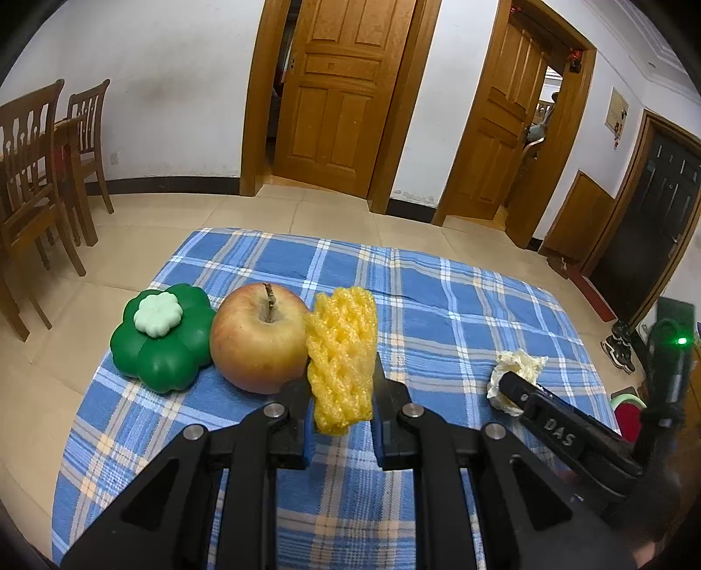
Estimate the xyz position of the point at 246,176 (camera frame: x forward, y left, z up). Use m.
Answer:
(1.566, 0.660, 0.745)

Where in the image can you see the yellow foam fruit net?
(342, 355)

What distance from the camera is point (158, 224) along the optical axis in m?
1.237

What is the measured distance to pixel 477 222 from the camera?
213.5 cm

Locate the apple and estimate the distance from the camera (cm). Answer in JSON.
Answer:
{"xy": [259, 338], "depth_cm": 13.8}

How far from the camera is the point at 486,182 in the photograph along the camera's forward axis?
6.470 ft

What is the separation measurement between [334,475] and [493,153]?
2.392m

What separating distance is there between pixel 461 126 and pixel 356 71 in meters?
0.785

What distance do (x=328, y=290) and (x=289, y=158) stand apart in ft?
6.364

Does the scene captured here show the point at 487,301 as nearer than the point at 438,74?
Yes

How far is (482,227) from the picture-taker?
208.7 cm

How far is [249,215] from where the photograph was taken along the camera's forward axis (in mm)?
1451

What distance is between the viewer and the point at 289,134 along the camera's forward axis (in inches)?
68.87

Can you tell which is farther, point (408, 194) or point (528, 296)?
point (408, 194)

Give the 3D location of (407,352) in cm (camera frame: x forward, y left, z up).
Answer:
(21.9, -5.1, -5.2)

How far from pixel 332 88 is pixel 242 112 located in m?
0.652

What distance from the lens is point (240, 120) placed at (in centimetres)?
129.6

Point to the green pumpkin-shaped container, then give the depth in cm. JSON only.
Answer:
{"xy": [162, 338], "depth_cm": 14.9}

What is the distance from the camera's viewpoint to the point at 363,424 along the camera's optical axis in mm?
166

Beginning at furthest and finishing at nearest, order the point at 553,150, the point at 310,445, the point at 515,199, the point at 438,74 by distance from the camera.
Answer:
the point at 515,199 → the point at 553,150 → the point at 438,74 → the point at 310,445
